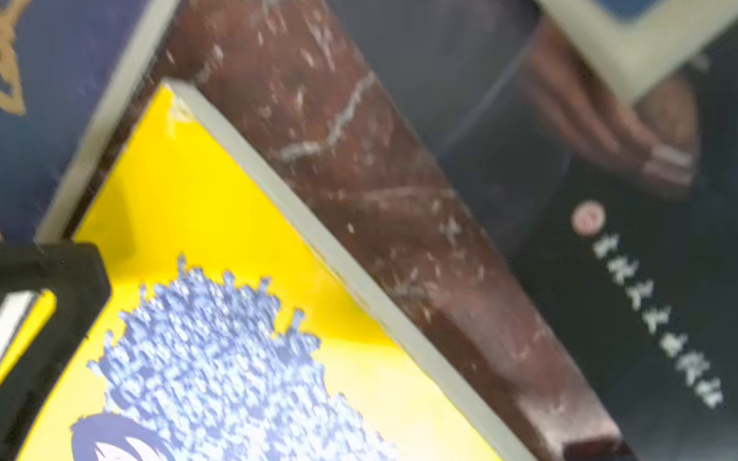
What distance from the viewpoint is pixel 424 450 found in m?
0.132

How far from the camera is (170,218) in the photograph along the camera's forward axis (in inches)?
5.52

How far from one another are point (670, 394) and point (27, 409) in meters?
0.131

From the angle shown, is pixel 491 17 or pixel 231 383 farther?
pixel 231 383

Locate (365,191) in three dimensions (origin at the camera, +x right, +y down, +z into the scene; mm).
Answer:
(-2, -8, 143)

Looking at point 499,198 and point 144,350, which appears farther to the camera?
point 144,350

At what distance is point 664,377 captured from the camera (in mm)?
115

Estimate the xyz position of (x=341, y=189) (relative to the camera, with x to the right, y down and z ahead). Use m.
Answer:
(-0.008, -0.009, 0.144)

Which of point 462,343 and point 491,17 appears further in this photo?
point 462,343

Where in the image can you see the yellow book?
[258,434]

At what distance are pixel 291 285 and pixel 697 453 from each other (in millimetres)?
89

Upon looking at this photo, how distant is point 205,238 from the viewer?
13.9 centimetres

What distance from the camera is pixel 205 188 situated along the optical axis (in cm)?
13.6

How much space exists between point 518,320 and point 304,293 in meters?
0.052

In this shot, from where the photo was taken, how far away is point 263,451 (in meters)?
0.145

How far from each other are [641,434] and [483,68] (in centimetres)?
7.4

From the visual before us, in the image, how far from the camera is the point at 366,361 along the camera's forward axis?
0.437ft

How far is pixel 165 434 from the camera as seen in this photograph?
0.500ft
